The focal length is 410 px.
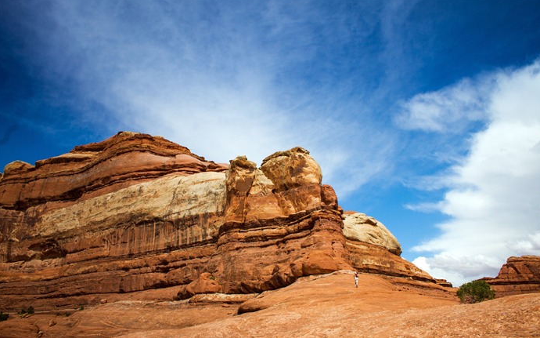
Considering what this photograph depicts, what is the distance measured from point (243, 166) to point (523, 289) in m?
57.4

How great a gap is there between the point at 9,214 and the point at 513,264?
78.9m

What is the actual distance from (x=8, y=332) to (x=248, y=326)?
78.0ft

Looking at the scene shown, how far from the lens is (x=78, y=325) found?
31.9 m

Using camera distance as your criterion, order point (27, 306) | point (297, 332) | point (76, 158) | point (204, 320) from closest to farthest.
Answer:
point (297, 332) → point (204, 320) → point (27, 306) → point (76, 158)

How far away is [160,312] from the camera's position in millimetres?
31269

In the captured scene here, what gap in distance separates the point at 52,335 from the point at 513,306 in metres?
32.5

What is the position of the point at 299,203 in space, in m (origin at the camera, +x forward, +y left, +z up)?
(34.19, -2.45, -2.88)

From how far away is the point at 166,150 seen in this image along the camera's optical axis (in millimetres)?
52365

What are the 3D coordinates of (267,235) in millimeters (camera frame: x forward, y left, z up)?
(33385, 223, -5428)

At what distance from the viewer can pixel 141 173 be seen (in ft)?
155

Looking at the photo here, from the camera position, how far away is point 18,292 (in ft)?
141

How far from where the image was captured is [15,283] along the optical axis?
144 ft

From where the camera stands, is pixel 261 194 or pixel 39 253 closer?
pixel 261 194

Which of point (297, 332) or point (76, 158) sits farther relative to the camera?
point (76, 158)

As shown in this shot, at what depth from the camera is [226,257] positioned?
1315 inches

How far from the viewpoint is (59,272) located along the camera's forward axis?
142 ft

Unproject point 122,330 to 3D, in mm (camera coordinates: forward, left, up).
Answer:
(30135, 10842, -11854)

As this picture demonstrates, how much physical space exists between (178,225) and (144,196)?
6831 mm

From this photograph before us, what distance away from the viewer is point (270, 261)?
31293mm

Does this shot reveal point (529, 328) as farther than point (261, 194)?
No

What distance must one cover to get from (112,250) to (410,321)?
3480 centimetres

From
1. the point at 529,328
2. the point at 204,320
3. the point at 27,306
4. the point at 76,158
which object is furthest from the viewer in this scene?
the point at 76,158
